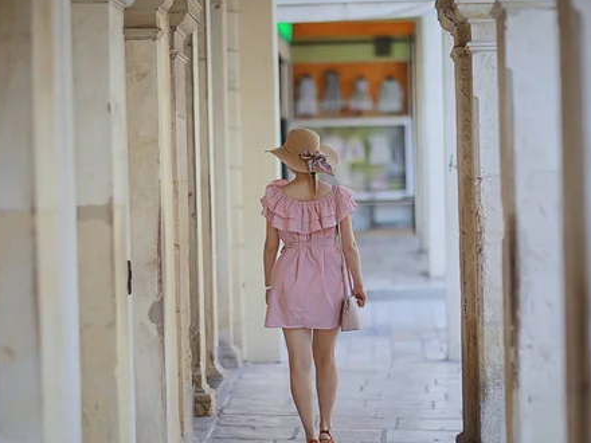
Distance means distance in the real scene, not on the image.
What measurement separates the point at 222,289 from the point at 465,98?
3461 mm

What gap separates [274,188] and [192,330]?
1.45 metres

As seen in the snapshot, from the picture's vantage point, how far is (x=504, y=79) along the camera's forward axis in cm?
324

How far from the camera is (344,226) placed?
5.37m

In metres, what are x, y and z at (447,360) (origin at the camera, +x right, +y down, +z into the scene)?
(1.05, 0.96, 8.06)

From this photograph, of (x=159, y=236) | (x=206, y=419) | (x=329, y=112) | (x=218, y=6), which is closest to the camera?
(x=159, y=236)

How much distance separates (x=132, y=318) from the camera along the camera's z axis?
4.45m

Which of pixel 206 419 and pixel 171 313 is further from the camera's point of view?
pixel 206 419

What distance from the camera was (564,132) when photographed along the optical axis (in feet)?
8.81

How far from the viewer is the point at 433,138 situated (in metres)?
12.1

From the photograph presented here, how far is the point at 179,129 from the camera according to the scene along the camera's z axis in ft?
16.1

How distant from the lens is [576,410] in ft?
8.65

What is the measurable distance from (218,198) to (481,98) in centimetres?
340

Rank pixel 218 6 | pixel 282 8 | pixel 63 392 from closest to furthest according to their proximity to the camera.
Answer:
pixel 63 392 → pixel 218 6 → pixel 282 8

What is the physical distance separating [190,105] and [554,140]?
3.41m

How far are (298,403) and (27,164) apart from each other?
262cm

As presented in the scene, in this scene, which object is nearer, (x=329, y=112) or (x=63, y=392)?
(x=63, y=392)

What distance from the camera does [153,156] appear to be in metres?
4.43

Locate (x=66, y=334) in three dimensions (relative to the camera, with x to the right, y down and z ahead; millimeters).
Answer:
(-676, 335, 3458)

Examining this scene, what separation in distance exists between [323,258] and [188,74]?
1.46 meters

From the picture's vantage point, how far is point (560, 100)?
272 cm

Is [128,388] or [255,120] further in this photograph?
[255,120]

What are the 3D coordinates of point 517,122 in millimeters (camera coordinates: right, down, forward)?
(609, -270, 3203)
